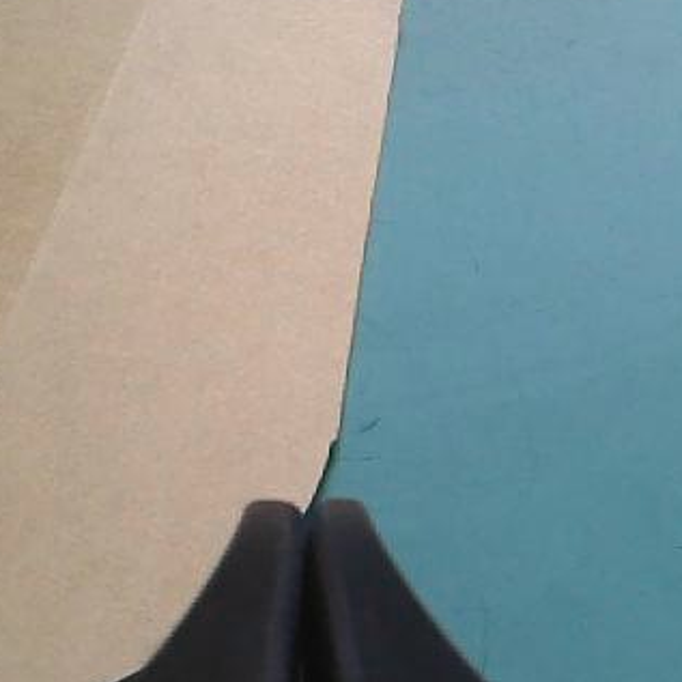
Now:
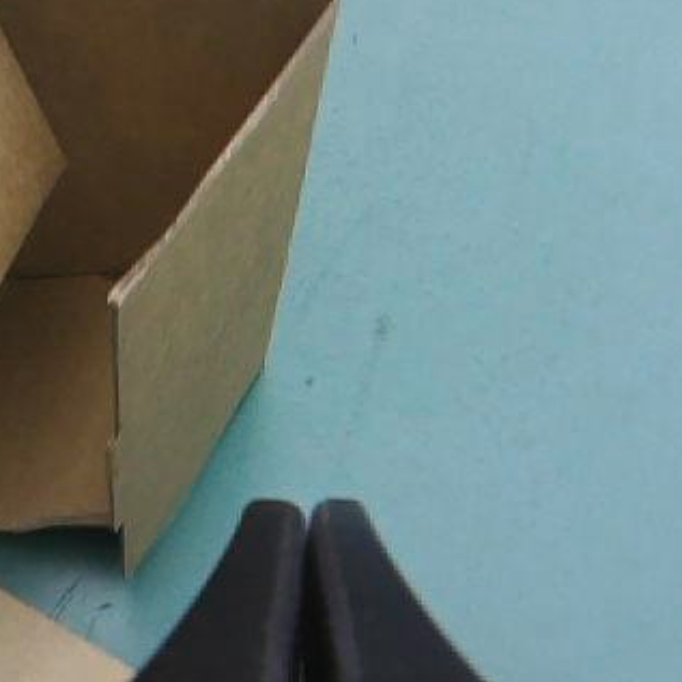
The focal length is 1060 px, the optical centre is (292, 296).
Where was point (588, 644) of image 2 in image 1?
[660, 229]
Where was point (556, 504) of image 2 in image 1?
[601, 131]
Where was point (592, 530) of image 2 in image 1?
[643, 146]
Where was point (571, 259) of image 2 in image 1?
out of view
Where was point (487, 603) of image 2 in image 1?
[548, 208]
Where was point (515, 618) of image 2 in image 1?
[579, 216]
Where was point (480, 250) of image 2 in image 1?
out of view
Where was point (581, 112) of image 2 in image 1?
out of view
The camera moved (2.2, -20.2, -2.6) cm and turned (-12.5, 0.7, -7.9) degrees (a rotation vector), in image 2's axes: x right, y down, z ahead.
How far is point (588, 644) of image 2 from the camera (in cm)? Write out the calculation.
Match in image 1: (660, 229)
Lens distortion: small
With the camera's turn undone = (660, 229) rotated by (12.5, -0.7, 7.9) degrees = (680, 44)
Disparity in y = 44 − 644 = -600 px
Pixels from centre = 44 − 296 = -252 px
Depth = (focal length × move down − pixels from centre × move ahead) ÷ disparity = (1060 × (-20.2) − (-252) × (-2.6)) ÷ (-600) = (-21412 − 655.2) ÷ (-600) = -22067.2 ÷ (-600) = 36.8 cm
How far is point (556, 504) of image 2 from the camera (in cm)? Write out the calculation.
Match in image 1: (601, 131)
Lens distortion: small
With the camera's turn undone = (601, 131) rotated by (12.5, -0.7, 7.9) degrees = (641, -69)
Disparity in y = -69 − 504 = -573 px
Pixels from centre = -69 − 296 = -365 px
Depth = (focal length × move down − pixels from centre × move ahead) ÷ disparity = (1060 × (-20.2) − (-365) × (-2.6)) ÷ (-573) = (-21412 − 949) ÷ (-573) = -22361 ÷ (-573) = 39.0 cm
